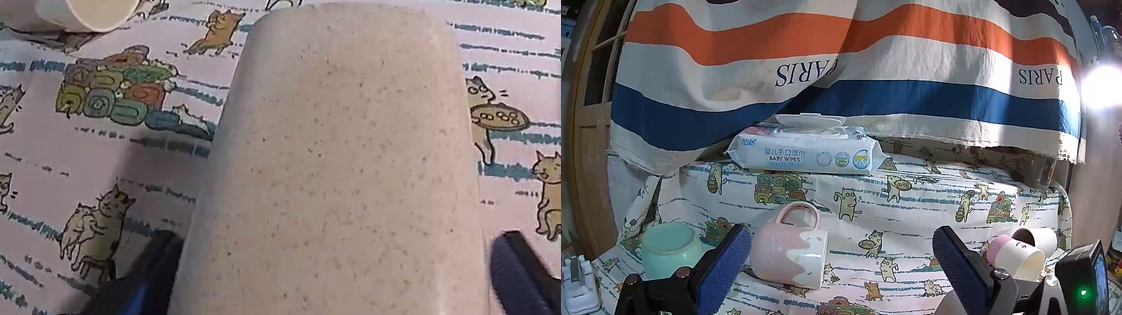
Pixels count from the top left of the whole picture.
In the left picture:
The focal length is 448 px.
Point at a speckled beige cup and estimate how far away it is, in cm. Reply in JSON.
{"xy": [331, 204], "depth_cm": 8.5}
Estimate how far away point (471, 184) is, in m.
0.092
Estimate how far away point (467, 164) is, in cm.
9.4
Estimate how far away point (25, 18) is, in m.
0.223
